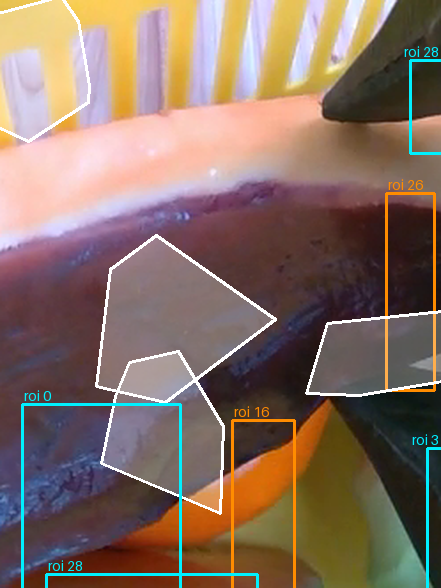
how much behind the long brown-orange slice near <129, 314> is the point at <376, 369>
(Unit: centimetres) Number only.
2.3
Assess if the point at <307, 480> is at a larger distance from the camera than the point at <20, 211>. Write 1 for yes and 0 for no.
1
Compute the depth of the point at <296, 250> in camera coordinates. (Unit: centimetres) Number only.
11.0
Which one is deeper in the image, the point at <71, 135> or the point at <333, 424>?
point at <333, 424>
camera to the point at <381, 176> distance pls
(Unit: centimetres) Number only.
12.3
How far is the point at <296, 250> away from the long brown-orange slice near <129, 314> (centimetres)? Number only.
2.9
